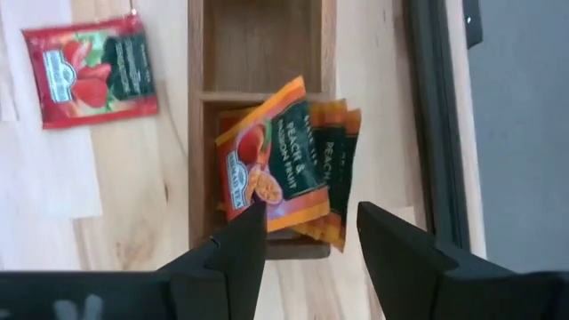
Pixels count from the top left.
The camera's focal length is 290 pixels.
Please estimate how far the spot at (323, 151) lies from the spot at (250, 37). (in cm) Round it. 11 cm
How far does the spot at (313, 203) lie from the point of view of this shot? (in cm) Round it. 13 cm
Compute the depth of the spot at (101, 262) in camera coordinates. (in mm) 193 mm
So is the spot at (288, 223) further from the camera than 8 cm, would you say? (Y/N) Y
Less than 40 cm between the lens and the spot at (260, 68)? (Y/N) Y
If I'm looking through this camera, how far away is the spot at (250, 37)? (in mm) 196 mm
